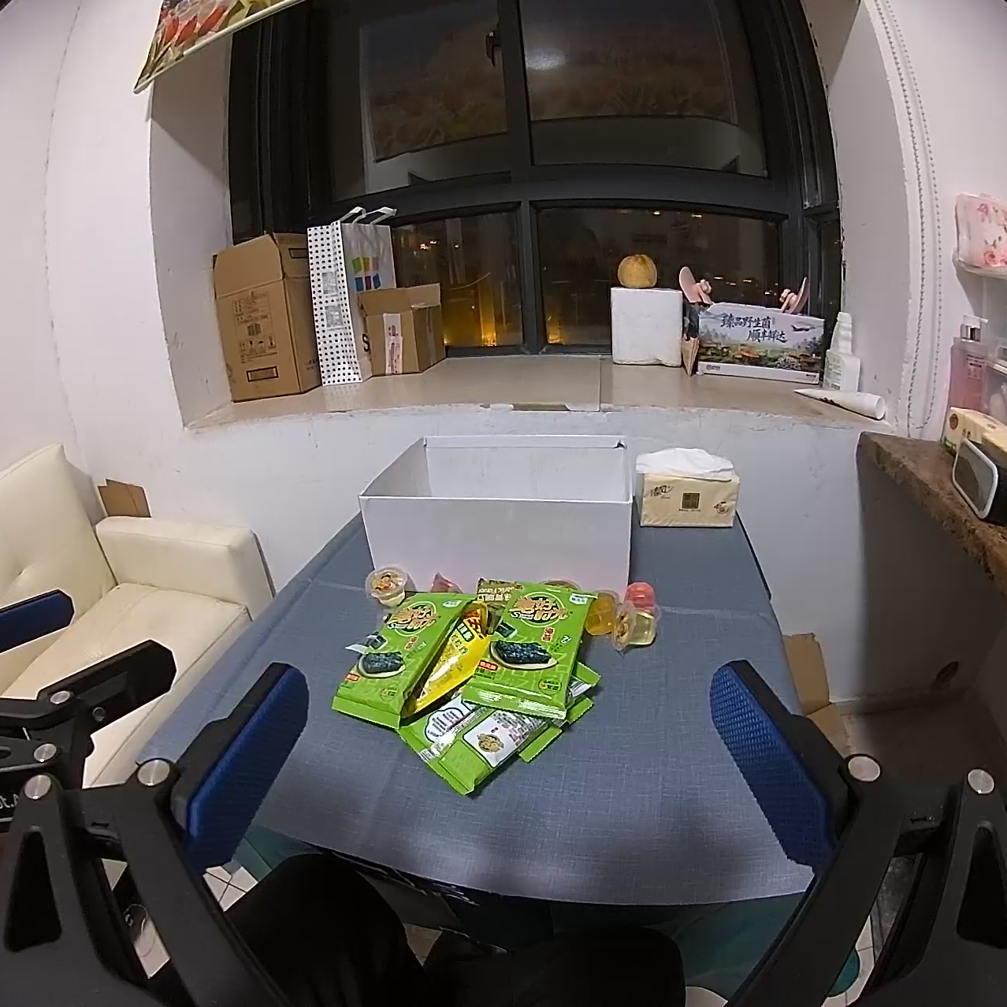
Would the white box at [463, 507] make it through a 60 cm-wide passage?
Yes

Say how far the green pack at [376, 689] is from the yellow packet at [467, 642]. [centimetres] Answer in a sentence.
Going straight from the green pack at [376, 689] to the yellow packet at [467, 642] covers 8.7 cm.

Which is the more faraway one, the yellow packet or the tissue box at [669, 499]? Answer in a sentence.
Checking the yellow packet against the tissue box at [669, 499], the farther from the camera turns out to be the tissue box.

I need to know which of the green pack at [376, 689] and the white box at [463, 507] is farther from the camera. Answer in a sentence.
Measured from the camera, the farther of the green pack at [376, 689] and the white box at [463, 507] is the white box.

